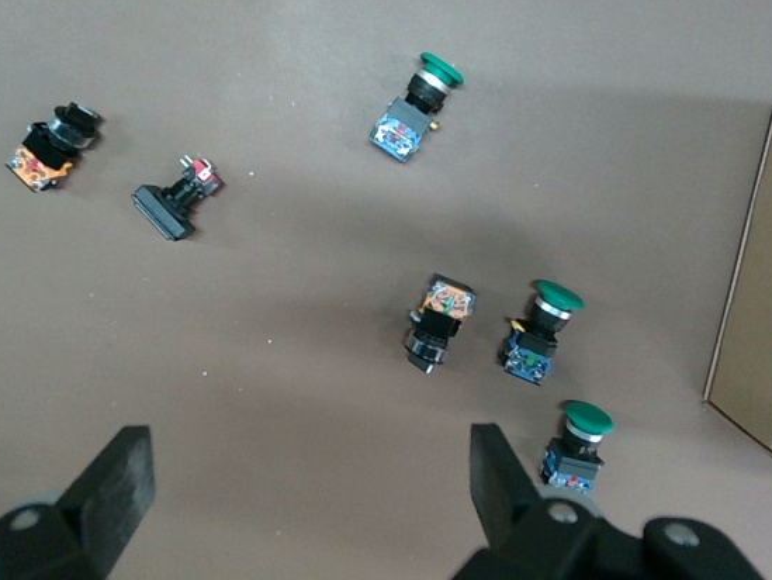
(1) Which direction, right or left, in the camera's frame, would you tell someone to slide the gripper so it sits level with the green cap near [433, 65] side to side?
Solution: right
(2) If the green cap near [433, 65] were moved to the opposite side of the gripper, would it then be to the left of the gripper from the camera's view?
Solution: yes
